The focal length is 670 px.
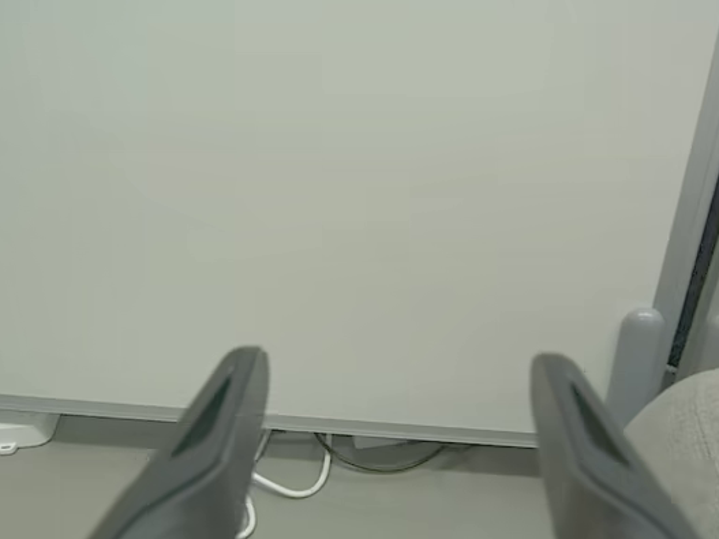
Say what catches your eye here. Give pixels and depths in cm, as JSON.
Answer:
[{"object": "wheeled white partition", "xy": [150, 123], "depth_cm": 62.6}]

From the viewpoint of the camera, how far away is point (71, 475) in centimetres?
77.7

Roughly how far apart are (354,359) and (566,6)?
38.5 centimetres

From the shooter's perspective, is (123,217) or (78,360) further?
(78,360)

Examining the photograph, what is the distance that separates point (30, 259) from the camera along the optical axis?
70.3cm

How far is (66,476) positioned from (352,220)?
459mm

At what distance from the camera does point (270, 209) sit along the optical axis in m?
0.645

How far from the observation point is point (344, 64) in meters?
0.582

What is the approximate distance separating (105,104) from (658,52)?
1.557 feet

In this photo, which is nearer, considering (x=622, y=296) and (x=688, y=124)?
(x=688, y=124)

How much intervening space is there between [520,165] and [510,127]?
35mm

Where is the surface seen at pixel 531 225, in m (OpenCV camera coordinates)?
(0.158, -0.040, 0.616)

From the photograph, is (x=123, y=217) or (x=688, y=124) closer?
(x=688, y=124)

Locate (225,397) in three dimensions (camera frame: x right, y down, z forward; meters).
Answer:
(-0.018, 0.018, 0.091)

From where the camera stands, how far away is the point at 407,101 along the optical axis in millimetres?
587

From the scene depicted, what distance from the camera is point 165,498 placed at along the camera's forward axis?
0.075 metres

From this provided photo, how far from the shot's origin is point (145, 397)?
0.761m

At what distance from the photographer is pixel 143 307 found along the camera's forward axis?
710mm
